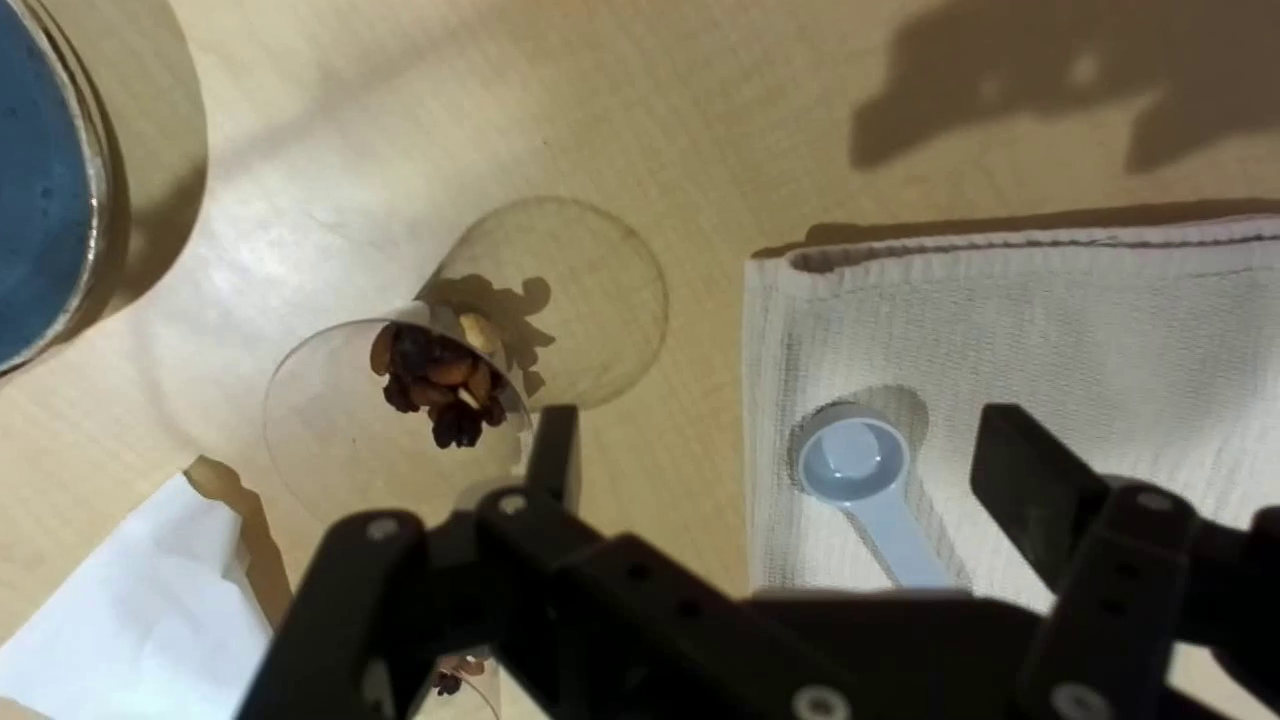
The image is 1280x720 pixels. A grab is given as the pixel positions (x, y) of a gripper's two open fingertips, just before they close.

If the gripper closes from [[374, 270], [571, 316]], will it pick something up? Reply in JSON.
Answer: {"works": false, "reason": "slips"}

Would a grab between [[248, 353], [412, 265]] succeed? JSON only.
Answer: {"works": false, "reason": "misses"}

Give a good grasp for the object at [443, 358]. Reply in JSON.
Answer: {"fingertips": [[422, 451], [497, 273]]}

